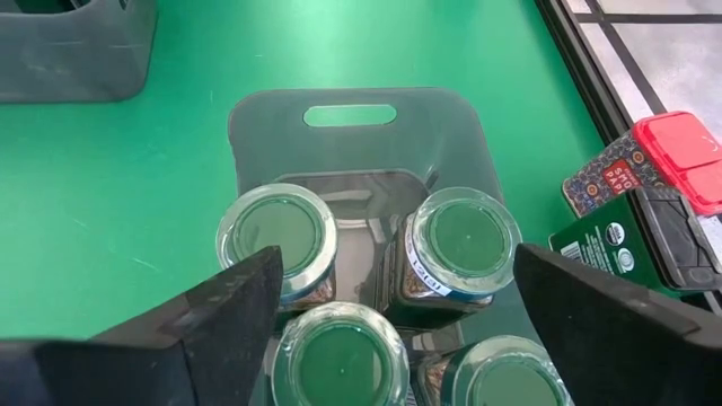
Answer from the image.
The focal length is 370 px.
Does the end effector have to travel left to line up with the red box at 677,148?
No
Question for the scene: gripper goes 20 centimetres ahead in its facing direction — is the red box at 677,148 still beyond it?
No
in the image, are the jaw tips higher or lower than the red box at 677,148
In the image, the jaw tips appear lower than the red box at 677,148.
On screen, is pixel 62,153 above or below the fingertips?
In the picture, pixel 62,153 is above the fingertips.
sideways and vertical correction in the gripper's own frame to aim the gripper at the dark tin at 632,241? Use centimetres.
Move 14.0 centimetres to the right and 3.4 centimetres down.
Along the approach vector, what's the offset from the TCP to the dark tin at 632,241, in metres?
It's 0.084 metres.
